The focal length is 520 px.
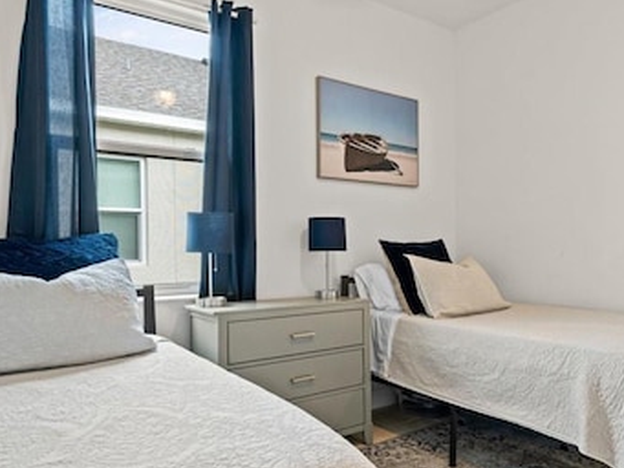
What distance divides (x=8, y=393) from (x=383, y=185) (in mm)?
2440

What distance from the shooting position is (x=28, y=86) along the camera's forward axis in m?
2.42

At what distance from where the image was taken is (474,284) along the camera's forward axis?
289 cm

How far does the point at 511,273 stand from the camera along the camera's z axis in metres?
3.34

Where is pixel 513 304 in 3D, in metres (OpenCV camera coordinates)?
(1.30, 0.45, 3.17)

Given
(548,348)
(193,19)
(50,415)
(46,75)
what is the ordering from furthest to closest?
1. (193,19)
2. (46,75)
3. (548,348)
4. (50,415)

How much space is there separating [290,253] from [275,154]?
0.57 metres

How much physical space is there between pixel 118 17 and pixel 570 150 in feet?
8.36

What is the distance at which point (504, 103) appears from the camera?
3.42 m

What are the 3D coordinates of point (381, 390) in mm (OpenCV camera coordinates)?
(465, 1018, 3318)

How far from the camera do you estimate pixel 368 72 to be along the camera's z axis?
3431 millimetres

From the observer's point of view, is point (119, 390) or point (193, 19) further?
point (193, 19)

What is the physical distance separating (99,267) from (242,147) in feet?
3.48

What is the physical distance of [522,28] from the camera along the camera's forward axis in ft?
10.8

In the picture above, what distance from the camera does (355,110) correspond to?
3.36 meters

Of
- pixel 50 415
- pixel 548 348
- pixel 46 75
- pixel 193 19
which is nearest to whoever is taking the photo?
pixel 50 415

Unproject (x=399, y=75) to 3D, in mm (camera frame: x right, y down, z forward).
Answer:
(621, -1079, 3562)

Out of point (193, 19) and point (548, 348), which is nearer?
point (548, 348)

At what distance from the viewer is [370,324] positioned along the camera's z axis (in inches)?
111

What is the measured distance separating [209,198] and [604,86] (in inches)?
90.0

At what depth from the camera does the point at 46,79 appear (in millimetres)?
2455

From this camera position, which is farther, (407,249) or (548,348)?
(407,249)

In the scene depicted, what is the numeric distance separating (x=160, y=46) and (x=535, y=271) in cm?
252
